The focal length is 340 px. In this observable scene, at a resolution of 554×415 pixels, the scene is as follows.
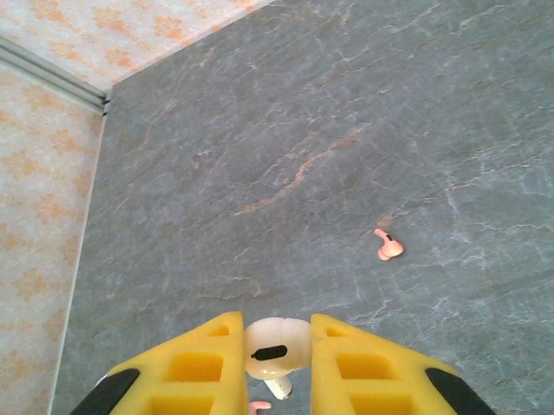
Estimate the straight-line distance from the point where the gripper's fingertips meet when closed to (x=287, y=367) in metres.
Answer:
0.01

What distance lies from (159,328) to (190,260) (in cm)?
10.0

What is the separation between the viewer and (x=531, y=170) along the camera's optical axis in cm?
26.6

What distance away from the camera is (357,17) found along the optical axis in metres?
0.40

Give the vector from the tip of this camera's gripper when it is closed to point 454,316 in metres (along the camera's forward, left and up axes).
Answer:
(0.177, -0.139, -0.055)

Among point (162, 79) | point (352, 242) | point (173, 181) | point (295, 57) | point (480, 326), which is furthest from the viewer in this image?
point (162, 79)

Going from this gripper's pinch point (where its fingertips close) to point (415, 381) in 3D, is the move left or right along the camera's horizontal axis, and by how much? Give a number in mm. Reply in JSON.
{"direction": "right", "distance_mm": 23}

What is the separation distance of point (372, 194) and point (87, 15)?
1.792 feet

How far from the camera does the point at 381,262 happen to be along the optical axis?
12.32 inches

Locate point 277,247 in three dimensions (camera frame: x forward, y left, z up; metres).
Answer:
(0.379, 0.003, -0.048)

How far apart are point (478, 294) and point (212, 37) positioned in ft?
1.70

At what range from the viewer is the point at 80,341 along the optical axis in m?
0.54

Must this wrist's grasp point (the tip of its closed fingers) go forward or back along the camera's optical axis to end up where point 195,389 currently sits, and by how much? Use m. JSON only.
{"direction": "back", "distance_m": 0.036}

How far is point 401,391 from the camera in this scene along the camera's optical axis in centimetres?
5.7

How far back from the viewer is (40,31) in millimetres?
583

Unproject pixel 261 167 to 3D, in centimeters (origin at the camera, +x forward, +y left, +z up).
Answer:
(42.0, 2.3, 4.6)

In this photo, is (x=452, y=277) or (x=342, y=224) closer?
(x=452, y=277)

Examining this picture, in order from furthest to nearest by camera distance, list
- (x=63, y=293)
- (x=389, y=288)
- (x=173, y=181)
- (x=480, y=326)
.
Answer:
1. (x=63, y=293)
2. (x=173, y=181)
3. (x=389, y=288)
4. (x=480, y=326)

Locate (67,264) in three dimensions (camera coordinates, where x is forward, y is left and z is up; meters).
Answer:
(0.670, 0.424, -0.119)

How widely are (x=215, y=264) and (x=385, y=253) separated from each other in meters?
0.21

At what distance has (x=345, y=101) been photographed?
378mm

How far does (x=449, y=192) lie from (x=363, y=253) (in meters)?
0.09

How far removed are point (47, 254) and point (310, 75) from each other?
59.1 cm

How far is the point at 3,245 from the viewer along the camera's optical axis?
1.926 ft

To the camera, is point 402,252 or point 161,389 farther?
point 402,252

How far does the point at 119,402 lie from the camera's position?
54 millimetres

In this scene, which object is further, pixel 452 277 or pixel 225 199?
pixel 225 199
